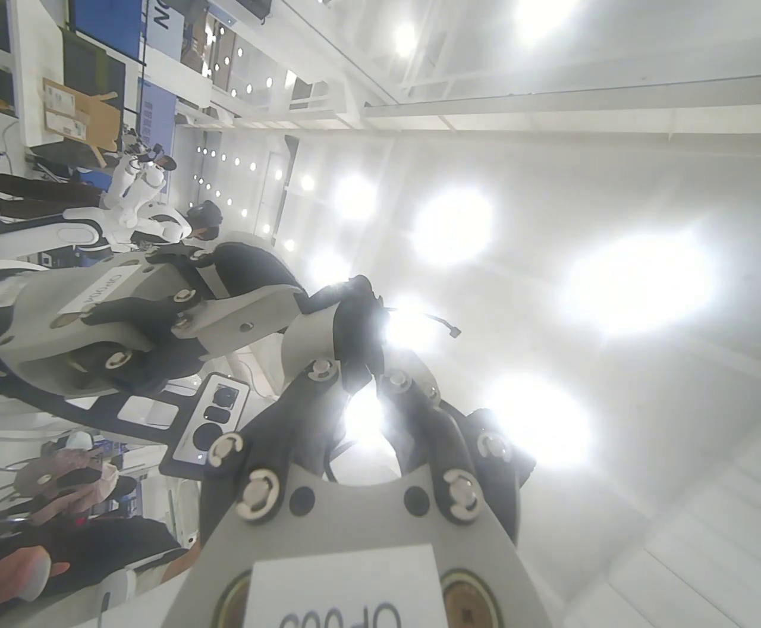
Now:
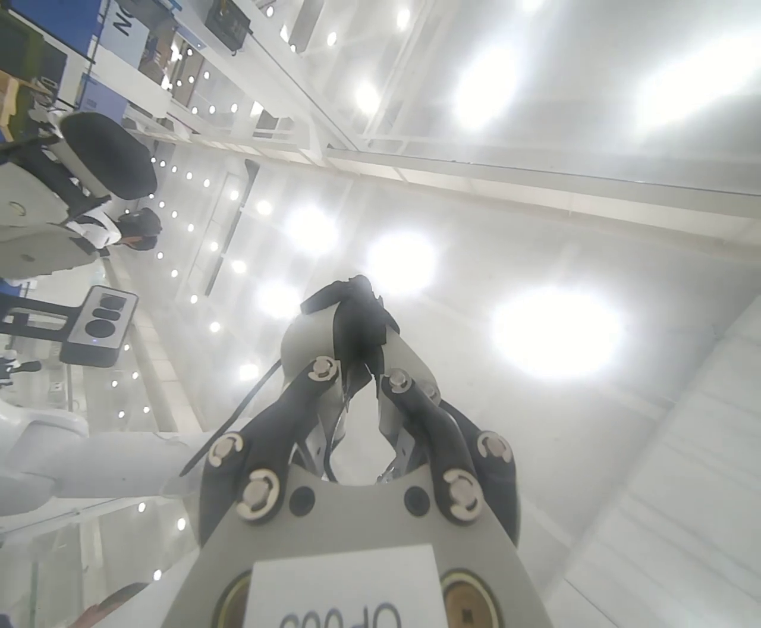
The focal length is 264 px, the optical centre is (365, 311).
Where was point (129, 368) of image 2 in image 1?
hidden
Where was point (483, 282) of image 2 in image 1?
[549, 236]
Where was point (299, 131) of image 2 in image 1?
[334, 93]
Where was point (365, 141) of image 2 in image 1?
[405, 91]
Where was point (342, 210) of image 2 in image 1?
[384, 174]
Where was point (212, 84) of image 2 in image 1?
[246, 61]
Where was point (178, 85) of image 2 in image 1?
[216, 69]
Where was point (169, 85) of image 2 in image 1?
[208, 72]
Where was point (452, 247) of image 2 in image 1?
[511, 200]
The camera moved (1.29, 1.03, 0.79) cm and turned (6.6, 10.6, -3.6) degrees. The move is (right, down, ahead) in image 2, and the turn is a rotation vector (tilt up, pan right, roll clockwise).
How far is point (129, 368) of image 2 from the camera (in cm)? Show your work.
In image 1: hidden, so can't triangulate
Depth ≈ 545.8 cm
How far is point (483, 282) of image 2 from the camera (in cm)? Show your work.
In image 1: (549, 236)
Lens distortion: small
Corrected for the turn = (549, 236) rotated by (-6.6, -10.6, 3.6) degrees = (484, 283)
Parallax in x = 484 - 483 = 1 px, too small to triangulate
Depth ≈ 405.5 cm
